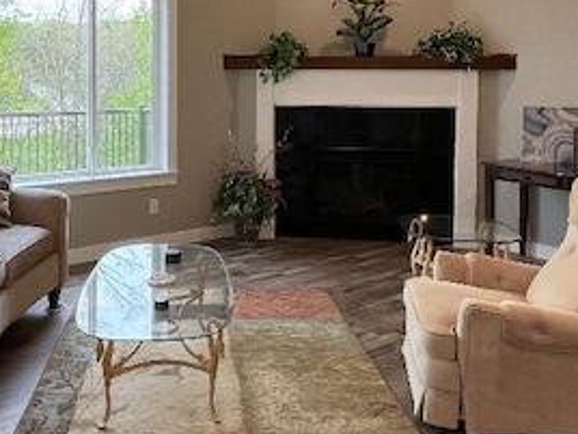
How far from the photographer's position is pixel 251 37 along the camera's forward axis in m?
6.13

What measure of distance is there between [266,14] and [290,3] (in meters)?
0.23

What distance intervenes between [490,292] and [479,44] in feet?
10.2

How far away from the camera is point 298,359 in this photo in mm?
3524

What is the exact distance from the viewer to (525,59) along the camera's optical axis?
5.72 meters

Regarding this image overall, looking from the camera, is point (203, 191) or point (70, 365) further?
point (203, 191)

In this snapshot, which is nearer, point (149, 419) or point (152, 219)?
point (149, 419)

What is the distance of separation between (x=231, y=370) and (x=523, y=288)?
141cm

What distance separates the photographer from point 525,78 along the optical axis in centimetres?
573

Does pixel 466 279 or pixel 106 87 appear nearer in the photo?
pixel 466 279

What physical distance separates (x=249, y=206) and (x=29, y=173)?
1.80 metres

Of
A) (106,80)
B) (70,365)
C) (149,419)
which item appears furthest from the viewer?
(106,80)

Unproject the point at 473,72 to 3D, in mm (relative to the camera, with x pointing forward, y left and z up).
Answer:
(5890, -1475, 1183)

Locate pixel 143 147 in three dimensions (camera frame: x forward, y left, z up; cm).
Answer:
(573, 120, 57)

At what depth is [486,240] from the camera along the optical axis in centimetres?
389

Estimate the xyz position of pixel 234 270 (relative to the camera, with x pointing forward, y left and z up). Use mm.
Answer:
(5129, 406, -375)

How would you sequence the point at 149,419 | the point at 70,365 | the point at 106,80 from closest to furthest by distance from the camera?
the point at 149,419, the point at 70,365, the point at 106,80

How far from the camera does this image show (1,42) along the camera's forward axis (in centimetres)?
476

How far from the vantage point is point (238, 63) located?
5982 mm

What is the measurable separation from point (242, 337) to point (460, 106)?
10.2 ft

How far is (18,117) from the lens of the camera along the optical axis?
4.93 m

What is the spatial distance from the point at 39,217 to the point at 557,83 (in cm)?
388

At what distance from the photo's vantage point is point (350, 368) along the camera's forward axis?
346 centimetres
